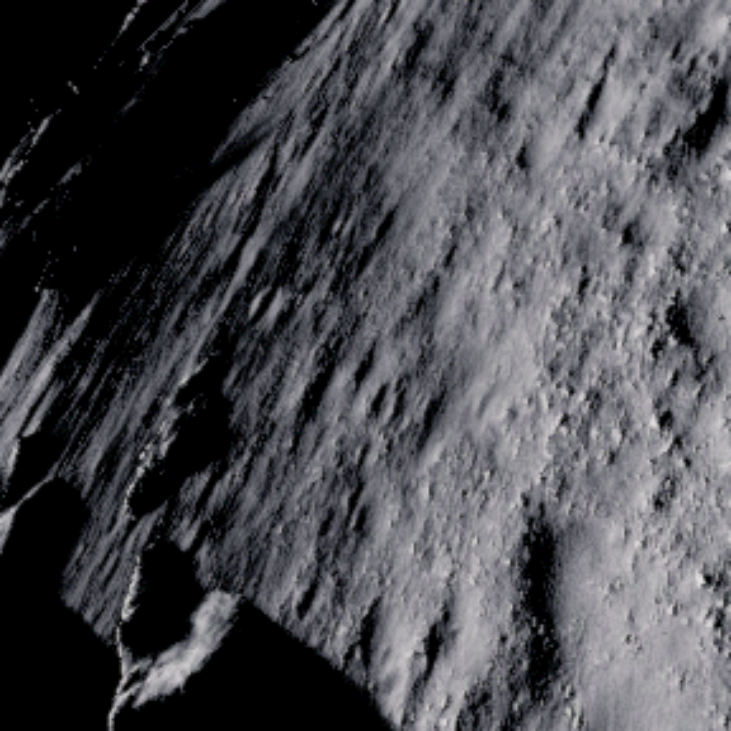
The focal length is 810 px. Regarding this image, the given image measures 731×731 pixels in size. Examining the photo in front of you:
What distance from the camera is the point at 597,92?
9166 millimetres

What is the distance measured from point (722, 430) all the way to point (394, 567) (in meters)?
3.61

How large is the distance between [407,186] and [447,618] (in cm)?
701

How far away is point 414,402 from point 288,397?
3083 millimetres

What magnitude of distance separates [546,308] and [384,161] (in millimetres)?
6264

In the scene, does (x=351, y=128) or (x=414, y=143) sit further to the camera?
(x=351, y=128)

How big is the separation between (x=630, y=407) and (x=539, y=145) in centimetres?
437

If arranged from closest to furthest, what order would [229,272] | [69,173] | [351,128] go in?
[351,128] → [229,272] → [69,173]

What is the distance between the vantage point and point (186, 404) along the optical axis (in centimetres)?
1444

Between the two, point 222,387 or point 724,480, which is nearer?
point 724,480

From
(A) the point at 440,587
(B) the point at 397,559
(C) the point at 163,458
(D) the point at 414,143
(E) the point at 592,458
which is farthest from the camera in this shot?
(C) the point at 163,458

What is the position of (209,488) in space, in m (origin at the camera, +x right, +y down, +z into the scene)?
(-2.29, 1.75, 12.30)

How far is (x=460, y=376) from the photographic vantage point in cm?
874

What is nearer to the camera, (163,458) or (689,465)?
(689,465)

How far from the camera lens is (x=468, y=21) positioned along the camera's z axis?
13.6m

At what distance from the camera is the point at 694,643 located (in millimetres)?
5200

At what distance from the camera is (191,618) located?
34.4ft

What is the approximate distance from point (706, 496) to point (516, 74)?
24.6 ft

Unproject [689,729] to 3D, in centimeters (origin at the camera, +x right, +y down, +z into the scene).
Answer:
(193, 214, 499)

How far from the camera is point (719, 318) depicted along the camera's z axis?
20.2ft

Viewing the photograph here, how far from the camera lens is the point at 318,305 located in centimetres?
1263

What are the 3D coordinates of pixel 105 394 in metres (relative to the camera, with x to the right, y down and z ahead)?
(-5.98, 0.58, 19.13)
